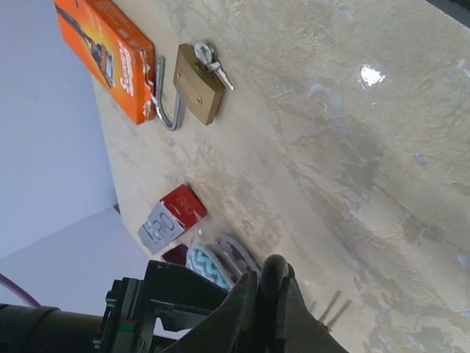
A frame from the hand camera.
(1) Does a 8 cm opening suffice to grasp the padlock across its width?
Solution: yes
